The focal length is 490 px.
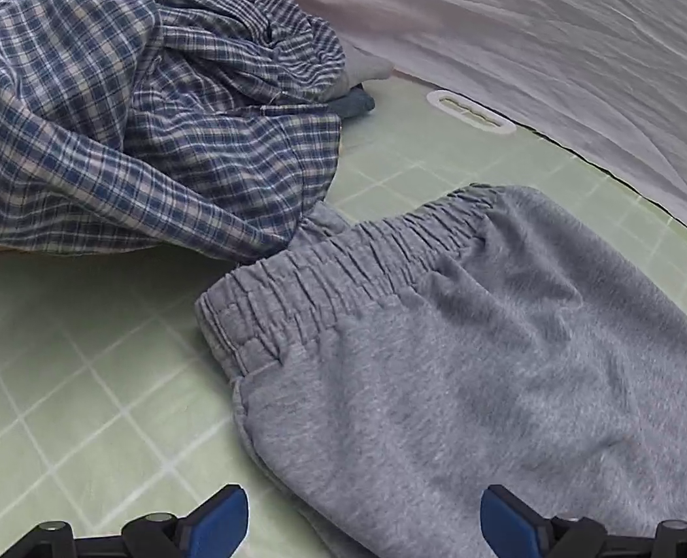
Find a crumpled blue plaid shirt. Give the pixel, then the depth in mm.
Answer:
(104, 119), 196 mm

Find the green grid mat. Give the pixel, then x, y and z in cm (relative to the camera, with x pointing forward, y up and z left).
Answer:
(38,400), at (22.5, -5.8, 16.8)

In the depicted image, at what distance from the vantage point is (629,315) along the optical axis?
267 mm

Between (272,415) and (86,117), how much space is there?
0.160 meters

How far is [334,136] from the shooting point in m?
0.308

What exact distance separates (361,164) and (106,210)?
0.231 metres

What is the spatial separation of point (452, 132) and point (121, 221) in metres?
0.330

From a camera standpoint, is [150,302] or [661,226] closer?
[150,302]

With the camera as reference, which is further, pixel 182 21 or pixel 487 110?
pixel 487 110

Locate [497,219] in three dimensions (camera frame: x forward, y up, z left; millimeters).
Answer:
(282, 38, -90)

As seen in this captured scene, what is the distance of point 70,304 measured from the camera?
27.1 centimetres

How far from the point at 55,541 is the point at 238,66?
0.977ft

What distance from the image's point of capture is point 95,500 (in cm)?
19.1

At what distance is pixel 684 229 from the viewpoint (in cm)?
40.1

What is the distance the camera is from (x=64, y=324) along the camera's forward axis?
0.261m

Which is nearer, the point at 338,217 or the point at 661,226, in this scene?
the point at 338,217

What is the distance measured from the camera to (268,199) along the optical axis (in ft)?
0.861

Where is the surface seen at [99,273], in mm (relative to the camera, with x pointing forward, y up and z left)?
(290, 10, 158)

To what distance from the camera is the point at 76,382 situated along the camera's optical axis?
23.4 cm
